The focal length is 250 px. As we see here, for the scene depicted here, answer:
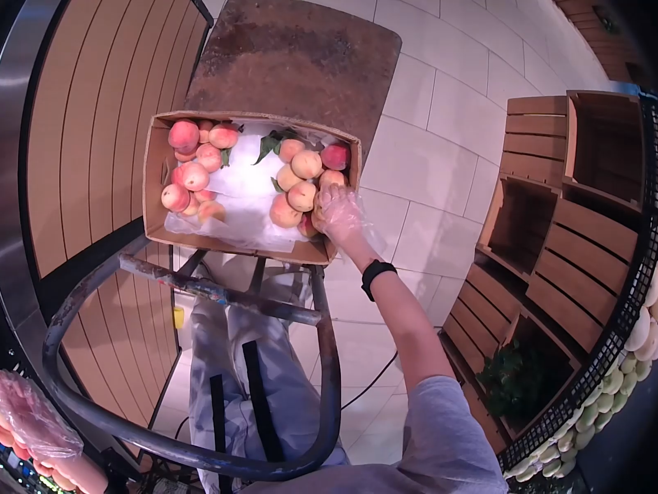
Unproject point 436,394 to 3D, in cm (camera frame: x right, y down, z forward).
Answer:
(12.1, 15.7, 22.3)

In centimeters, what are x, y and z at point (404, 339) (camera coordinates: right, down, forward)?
(11.0, 13.1, 33.6)

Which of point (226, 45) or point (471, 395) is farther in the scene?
point (471, 395)

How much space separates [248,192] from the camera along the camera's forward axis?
0.605 metres

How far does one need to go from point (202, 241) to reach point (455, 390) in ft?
1.897

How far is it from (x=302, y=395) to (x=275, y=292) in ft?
1.041

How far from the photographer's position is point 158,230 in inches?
20.28

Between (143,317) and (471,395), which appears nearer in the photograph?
(143,317)

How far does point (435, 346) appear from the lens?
11.34 inches

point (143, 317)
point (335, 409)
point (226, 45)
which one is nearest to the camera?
point (335, 409)

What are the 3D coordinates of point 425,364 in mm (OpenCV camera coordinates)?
(121, 141, 269)

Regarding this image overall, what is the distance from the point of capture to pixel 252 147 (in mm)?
578

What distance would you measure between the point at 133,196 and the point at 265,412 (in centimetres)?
61.4

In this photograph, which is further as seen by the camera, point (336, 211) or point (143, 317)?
point (143, 317)

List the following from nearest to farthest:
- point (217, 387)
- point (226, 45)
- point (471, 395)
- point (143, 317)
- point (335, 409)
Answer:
1. point (335, 409)
2. point (217, 387)
3. point (226, 45)
4. point (143, 317)
5. point (471, 395)

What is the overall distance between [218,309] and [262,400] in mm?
590

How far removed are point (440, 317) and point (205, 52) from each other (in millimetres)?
1595

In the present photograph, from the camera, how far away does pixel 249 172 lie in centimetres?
59.0

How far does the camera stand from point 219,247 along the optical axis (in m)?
0.546

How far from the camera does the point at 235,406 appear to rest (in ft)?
1.343

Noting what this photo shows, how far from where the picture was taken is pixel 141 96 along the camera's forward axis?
1.381ft

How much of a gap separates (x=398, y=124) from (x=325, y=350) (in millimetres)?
866

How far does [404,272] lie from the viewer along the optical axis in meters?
1.138
